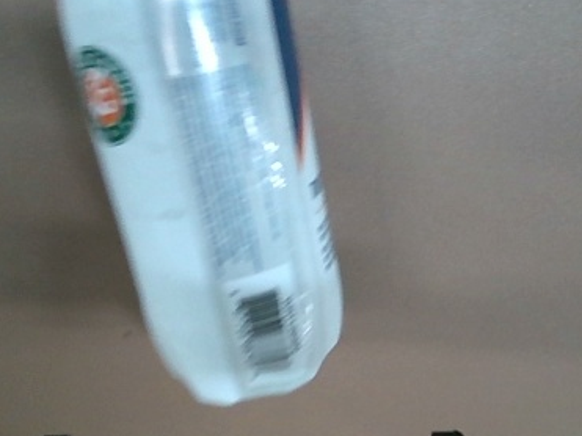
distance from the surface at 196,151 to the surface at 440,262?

Roughly 14.2 cm

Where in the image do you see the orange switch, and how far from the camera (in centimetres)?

No orange switch in view

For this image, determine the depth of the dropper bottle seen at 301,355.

No dropper bottle in view

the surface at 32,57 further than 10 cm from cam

Yes

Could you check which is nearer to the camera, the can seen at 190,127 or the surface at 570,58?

The can seen at 190,127

